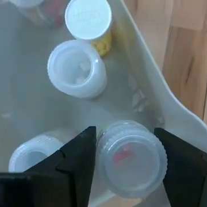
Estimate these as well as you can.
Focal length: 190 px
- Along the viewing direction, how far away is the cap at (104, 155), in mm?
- About 85 mm from the camera.
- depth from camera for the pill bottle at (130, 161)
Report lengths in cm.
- Roughly 8.4 cm.
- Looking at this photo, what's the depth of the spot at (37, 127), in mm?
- The depth is 171 mm.
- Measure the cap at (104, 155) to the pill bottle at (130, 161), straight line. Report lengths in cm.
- About 1.2 cm apart.
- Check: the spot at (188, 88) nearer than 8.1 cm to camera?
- No.
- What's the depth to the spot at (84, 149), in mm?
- The spot at (84, 149) sits about 77 mm away.
